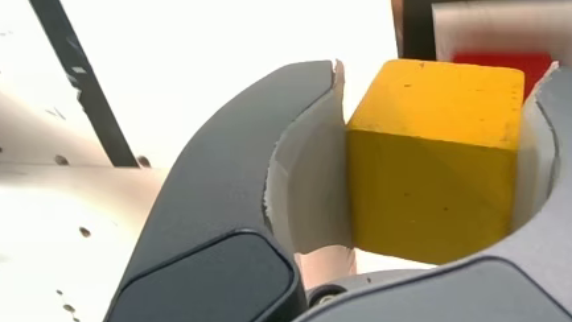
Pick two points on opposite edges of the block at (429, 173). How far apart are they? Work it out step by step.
Actual span ≈ 5.1 cm
Endpoints: (422, 261), (438, 62)
Span in pixels = √((438 − 422)² + (261 − 62)²) = 200 px
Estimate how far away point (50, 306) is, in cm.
44.8
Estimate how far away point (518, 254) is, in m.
0.063
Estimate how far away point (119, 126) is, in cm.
30.2
